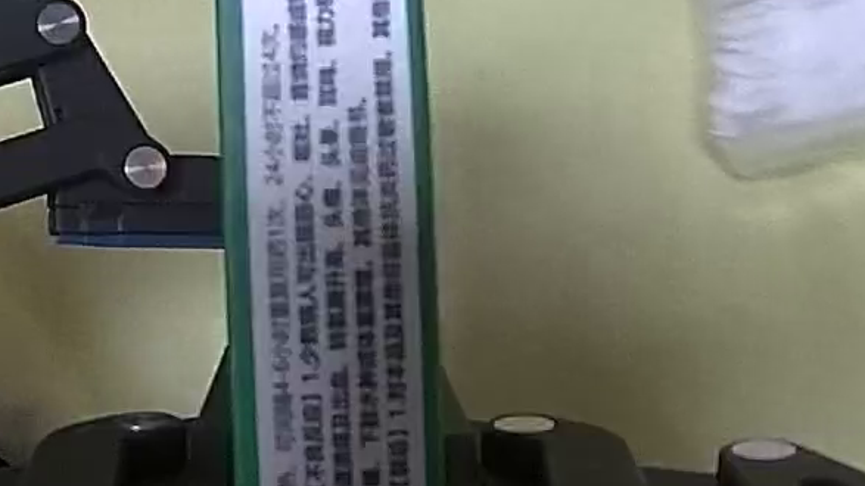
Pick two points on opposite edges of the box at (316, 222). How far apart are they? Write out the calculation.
Real span ≈ 1.7 cm
Endpoints: (228, 226), (428, 219)
Span in the image = √((428 - 228)² + (226 - 219)²) = 200 px
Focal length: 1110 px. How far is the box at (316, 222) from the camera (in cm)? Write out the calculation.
Depth = focal length · real span / span in the image = 1110 · 1.7 / 200 = 9.4 cm
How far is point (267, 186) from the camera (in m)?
0.093
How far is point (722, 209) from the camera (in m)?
0.279
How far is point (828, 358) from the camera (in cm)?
25.2
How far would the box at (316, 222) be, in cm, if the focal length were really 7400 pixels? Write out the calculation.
Depth = focal length · real span / span in the image = 7400 · 1.7 / 200 = 62.9 cm
